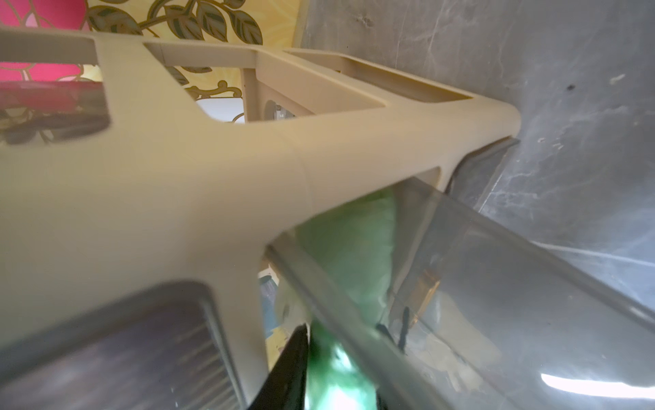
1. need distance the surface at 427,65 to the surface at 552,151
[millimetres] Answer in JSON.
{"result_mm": 91}
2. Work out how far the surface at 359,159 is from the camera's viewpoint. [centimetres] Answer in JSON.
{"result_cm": 7}
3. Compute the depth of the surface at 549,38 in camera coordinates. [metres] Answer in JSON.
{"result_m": 0.11}
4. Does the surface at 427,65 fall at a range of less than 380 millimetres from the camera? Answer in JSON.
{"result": true}
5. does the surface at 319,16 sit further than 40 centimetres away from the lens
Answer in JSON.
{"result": false}
